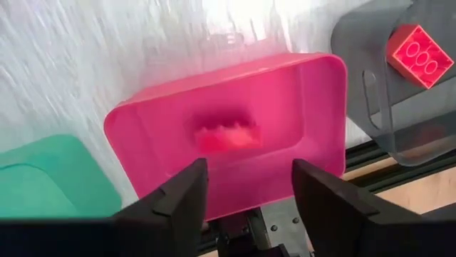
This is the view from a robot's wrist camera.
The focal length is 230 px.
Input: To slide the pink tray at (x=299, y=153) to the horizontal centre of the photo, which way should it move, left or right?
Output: left
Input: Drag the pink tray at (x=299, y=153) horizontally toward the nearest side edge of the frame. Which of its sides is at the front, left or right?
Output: right
